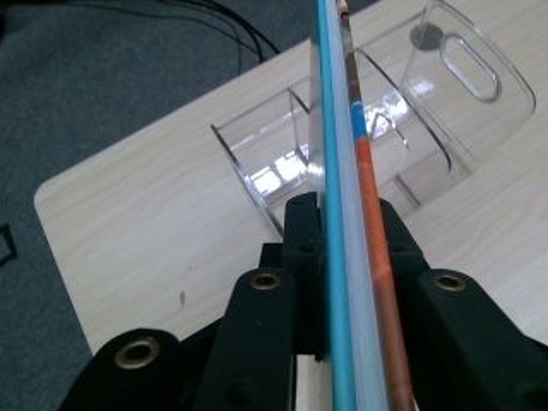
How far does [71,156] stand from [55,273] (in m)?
0.38

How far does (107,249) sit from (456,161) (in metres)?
0.42

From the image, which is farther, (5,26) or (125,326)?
(5,26)

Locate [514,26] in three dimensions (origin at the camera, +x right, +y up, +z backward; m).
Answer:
(0.325, 0.242, -0.474)

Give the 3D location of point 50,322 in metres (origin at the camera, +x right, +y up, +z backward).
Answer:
(-0.620, -0.328, -1.083)

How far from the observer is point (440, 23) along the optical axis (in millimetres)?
337

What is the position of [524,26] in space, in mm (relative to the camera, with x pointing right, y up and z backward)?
(338, 242, -472)

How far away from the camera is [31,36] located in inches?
55.82

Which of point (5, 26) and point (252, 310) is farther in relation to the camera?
point (5, 26)

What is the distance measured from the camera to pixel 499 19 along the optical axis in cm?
48.1

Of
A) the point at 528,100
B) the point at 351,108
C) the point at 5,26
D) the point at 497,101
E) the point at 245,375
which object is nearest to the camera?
the point at 245,375

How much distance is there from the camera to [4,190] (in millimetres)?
1233

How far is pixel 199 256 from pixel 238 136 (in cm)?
15.4

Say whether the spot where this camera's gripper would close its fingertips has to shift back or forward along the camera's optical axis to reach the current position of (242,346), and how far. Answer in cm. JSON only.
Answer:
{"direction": "back", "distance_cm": 5.4}

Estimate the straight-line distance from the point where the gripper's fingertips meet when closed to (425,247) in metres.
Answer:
0.33

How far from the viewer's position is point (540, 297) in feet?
1.22

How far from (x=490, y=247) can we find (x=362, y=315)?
0.40 metres

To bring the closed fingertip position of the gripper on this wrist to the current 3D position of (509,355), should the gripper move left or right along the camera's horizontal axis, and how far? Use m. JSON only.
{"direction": "right", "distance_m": 0.016}

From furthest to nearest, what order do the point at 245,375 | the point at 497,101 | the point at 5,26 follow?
the point at 5,26 > the point at 497,101 > the point at 245,375

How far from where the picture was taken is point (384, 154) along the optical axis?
0.44 m

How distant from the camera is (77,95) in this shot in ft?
4.33

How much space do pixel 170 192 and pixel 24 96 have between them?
1.20 metres

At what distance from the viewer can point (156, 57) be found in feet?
4.39

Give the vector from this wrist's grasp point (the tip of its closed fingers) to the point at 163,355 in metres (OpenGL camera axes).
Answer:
(-0.037, -0.017, 0.051)

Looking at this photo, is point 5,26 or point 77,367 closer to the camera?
point 77,367

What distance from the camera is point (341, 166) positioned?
8.2 centimetres
